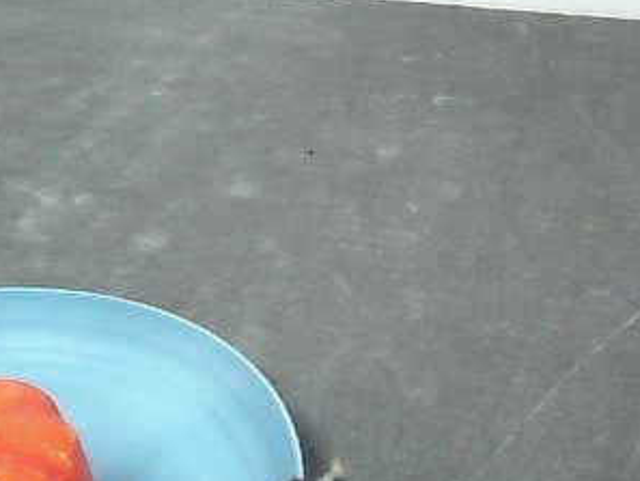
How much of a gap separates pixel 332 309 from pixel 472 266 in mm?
70

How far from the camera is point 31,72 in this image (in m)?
0.609

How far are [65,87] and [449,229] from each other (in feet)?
0.891

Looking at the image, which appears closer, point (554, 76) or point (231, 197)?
point (231, 197)

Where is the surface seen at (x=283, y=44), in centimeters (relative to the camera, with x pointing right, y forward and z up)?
(-2.5, 66.6, 13.2)

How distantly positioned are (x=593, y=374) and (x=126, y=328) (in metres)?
0.169

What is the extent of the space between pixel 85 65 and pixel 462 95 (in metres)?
0.236

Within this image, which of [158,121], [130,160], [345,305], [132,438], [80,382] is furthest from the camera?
[158,121]

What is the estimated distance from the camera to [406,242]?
1.424 ft

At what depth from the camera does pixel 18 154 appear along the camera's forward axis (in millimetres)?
507

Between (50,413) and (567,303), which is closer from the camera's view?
(50,413)

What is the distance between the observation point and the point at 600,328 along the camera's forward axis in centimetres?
37.7

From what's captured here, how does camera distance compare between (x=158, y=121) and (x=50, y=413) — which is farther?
(x=158, y=121)

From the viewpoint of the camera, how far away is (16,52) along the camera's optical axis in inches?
25.17

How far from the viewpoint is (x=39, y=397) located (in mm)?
249

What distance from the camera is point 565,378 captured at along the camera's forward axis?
349mm

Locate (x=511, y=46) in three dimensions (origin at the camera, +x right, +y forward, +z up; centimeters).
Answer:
(12.9, 66.9, 13.0)

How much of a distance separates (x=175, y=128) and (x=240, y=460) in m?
0.280

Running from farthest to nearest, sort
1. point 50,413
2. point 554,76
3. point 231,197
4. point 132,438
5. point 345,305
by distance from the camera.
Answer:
point 554,76
point 231,197
point 345,305
point 132,438
point 50,413

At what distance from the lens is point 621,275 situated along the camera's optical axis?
16.19 inches

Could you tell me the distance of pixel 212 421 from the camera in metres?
0.313

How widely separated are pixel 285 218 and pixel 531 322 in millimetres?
129

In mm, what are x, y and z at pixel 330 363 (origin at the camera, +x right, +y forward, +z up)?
(4, 356, -46)
